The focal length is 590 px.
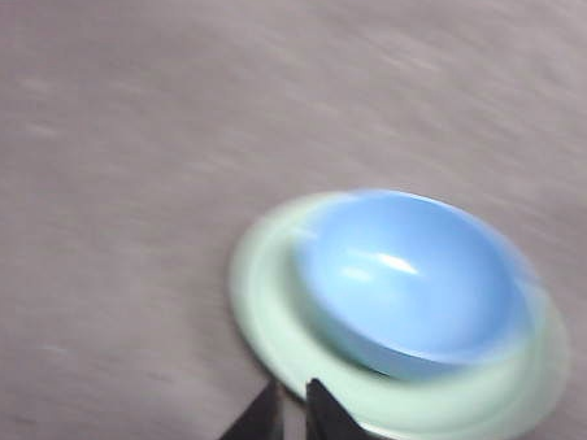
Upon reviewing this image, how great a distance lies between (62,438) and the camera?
30.5 cm

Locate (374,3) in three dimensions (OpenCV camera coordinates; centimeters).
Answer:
(10.9, -29.0, 81.3)

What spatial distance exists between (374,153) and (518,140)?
16.0 centimetres

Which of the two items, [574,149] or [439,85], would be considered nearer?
[574,149]

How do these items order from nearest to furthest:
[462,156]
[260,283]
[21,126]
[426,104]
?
[260,283] < [21,126] < [462,156] < [426,104]

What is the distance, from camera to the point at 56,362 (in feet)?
1.110

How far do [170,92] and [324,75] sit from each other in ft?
0.550

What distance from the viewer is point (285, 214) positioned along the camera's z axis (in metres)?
0.454

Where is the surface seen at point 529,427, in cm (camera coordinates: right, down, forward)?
(14.1, 12.4, 34.6)

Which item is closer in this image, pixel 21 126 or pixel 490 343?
pixel 490 343

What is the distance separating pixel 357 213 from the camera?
1.332 feet

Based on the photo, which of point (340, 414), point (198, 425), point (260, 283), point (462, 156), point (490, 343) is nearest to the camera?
point (340, 414)

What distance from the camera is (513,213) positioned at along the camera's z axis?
1.654 feet

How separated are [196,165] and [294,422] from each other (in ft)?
0.812

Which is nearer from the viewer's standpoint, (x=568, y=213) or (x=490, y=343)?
(x=490, y=343)

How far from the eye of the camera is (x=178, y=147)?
20.22 inches

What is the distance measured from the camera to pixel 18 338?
348mm

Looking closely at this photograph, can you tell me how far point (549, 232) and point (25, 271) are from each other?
1.319ft

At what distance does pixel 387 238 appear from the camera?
418 millimetres

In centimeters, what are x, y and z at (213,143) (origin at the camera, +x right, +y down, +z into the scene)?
(-7.0, -6.7, 52.4)

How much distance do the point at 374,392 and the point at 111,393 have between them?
0.498ft

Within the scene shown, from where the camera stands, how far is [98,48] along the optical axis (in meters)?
0.622

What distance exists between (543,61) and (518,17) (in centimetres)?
12.9
